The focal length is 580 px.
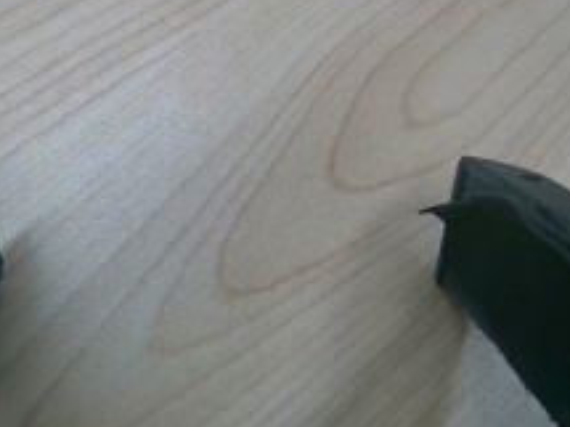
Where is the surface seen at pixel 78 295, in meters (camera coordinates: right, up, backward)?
(-0.036, -0.014, -0.095)

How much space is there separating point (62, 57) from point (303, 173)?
0.06 m

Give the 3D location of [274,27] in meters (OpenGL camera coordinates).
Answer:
(-0.003, 0.040, -0.126)

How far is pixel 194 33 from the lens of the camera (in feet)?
0.40

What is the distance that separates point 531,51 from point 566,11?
0.61 inches

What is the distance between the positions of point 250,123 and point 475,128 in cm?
4.5

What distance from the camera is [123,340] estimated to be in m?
0.09

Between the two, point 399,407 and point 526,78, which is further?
point 526,78

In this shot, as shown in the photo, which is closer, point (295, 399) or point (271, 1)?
point (295, 399)

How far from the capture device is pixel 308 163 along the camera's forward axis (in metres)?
0.11

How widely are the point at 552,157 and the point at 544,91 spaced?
0.02 meters

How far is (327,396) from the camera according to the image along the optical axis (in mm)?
98

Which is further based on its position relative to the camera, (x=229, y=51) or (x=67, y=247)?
(x=229, y=51)

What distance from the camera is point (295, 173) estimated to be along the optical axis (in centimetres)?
11.2

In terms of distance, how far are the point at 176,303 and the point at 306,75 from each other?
0.181 ft

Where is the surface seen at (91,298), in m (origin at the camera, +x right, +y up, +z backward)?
(-0.033, -0.015, -0.096)

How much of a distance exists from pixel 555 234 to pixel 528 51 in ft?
0.24

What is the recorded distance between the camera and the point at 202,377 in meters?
0.10

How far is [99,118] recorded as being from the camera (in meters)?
0.11

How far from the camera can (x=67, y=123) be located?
108 millimetres

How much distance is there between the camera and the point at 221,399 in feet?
0.31
